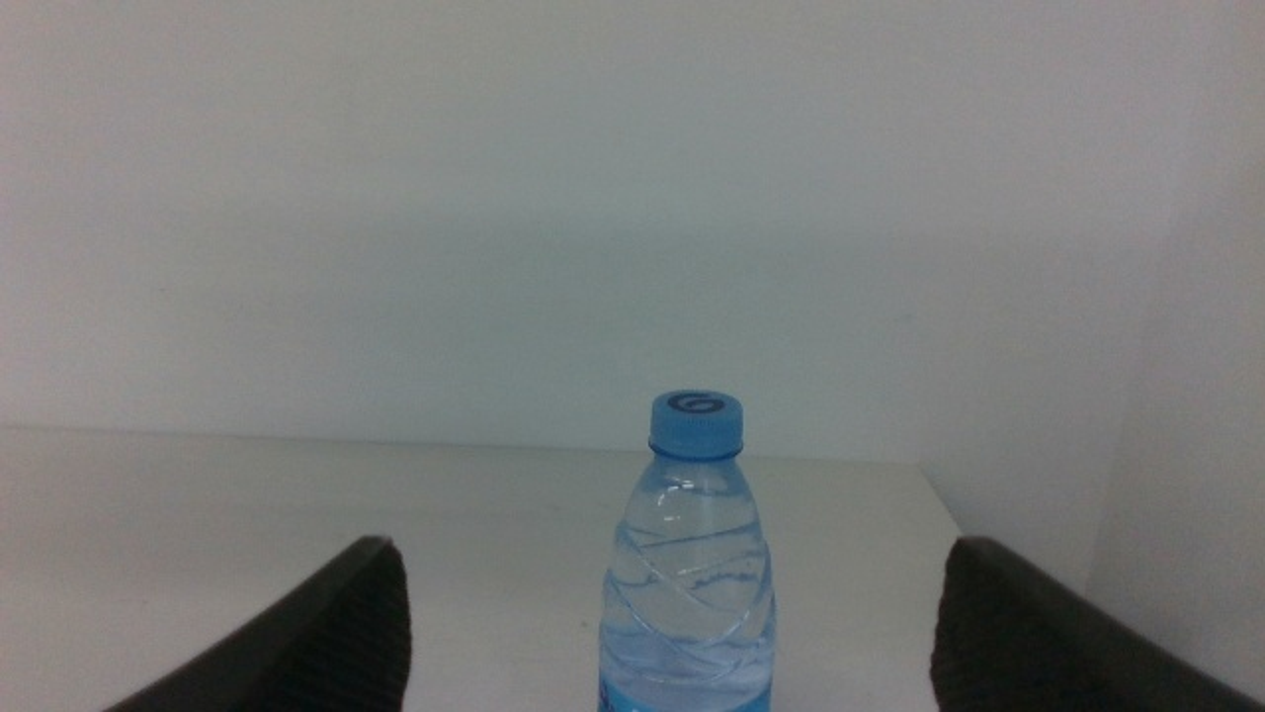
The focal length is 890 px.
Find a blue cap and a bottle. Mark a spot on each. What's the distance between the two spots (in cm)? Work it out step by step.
Blue cap: pixel (696, 416), depth ~ 29.7 cm
Bottle: pixel (686, 631), depth ~ 29.7 cm
Offset across the image ~ 7.1 cm
Depth offset = 29.7 - 29.7 = 0.0 cm
Straight-line distance = sqrt(offset across the image**2 + depth offset**2) = sqrt(7.1**2 + 0.0**2) = 7.1 cm
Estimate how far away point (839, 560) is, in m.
0.523
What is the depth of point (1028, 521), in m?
0.661
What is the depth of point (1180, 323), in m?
0.570
